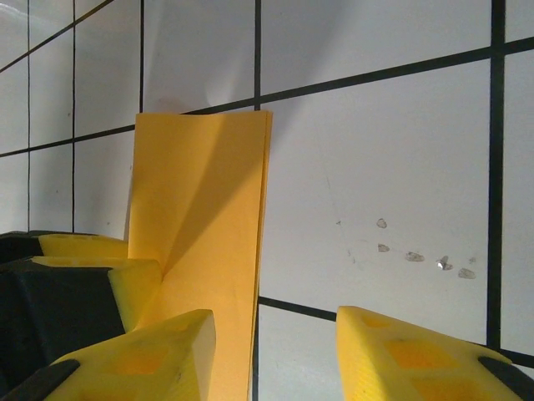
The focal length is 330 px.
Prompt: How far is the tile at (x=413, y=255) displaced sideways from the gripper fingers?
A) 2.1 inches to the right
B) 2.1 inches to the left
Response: A

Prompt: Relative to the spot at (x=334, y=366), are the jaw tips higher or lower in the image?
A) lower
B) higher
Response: B

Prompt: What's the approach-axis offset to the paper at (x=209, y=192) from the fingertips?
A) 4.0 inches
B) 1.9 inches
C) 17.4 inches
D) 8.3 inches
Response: A

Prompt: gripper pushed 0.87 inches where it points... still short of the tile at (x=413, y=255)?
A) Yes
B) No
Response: A

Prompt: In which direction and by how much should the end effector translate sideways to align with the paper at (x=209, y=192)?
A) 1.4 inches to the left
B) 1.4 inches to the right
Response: A

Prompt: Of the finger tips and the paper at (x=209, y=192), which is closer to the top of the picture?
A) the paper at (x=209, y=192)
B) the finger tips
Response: A

